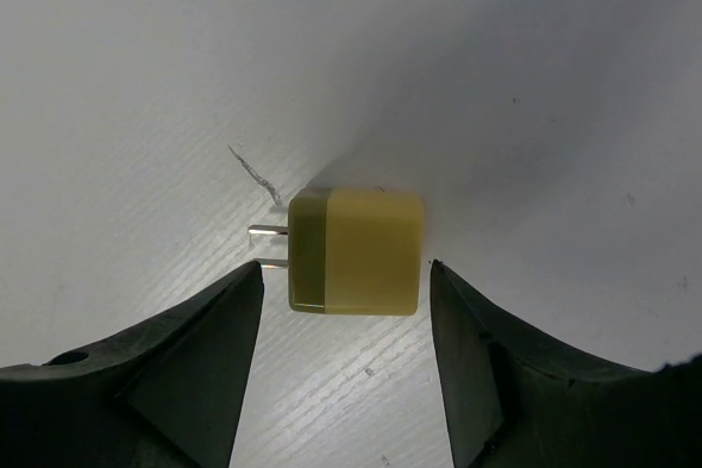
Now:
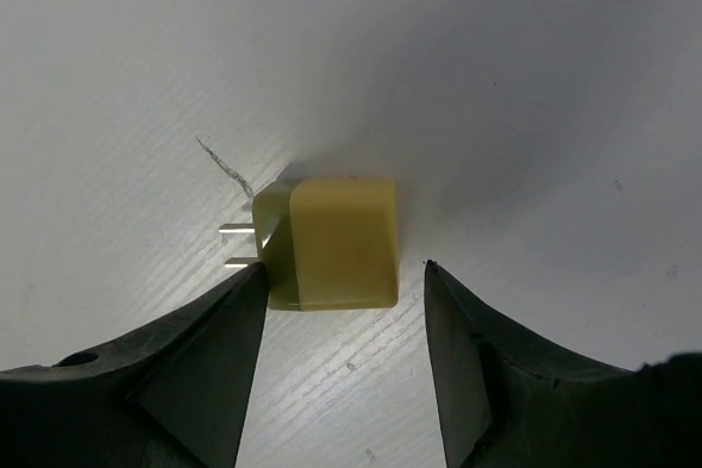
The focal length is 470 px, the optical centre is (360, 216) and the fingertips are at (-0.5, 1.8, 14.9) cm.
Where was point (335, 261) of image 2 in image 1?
[362, 266]
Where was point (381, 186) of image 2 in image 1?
[409, 199]
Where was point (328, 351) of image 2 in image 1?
[348, 356]
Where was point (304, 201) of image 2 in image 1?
[337, 210]
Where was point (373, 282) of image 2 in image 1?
[395, 289]
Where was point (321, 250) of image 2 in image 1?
[350, 256]
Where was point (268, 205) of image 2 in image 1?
[303, 212]
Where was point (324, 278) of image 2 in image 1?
[349, 283]
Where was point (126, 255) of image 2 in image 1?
[155, 258]
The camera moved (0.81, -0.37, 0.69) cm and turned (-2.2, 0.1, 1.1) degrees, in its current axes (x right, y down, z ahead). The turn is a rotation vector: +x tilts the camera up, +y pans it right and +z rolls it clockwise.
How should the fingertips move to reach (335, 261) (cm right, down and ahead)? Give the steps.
In image 1: (362, 266)
Lens distortion: small
With the camera's turn undone = (362, 266) rotated by (2.2, -0.1, -1.1) degrees = (362, 248)
Disparity in x = 362 - 335 = 27 px
Pixels from centre = 362 - 360 = 2 px
Depth = (focal length * move right - pixels from centre * move ahead) / disparity = (470 * 0.81 - 2 * 0.69) / 27 = (380.7 - 1.38) / 27 = 379.32 / 27 = 14.0 cm
Right of the camera = (x - centre x) * depth / focal length = (335 - 360) * 14.0 / 470 = -0.7 cm
Down from the camera = (y - centre y) * depth / focal length = (261 - 216) * 14.0 / 470 = 1.3 cm
From the fingertips = (right, down, depth) - fingertips = (-0.7, 1.3, 14.0) - (-0.5, 1.8, 14.9) = (-0.2, -0.5, -0.9) cm
If I closed now, would that point be between the fingertips? yes
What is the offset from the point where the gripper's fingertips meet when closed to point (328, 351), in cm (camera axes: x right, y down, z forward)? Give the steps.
In image 1: (348, 356)
Lens distortion: small
With the camera's turn undone = (348, 356) rotated by (2.2, -0.1, -1.1) degrees = (350, 337)
Disparity in x = 350 - 328 = 22 px
Pixels from centre = 350 - 360 = -10 px
Depth = (focal length * move right - pixels from centre * move ahead) / disparity = (470 * 0.81 - (-10) * 0.69) / 22 = (380.7 - (-6.9)) / 22 = 387.6 / 22 = 17.6 cm
Right of the camera = (x - centre x) * depth / focal length = (328 - 360) * 17.6 / 470 = -1.2 cm
Down from the camera = (y - centre y) * depth / focal length = (351 - 216) * 17.6 / 470 = 5.1 cm
From the fingertips = (right, down, depth) - fingertips = (-1.2, 5.1, 17.6) - (-0.5, 1.8, 14.9) = (-0.7, 3.3, 2.7) cm
If I closed now, would that point be between the fingertips? no
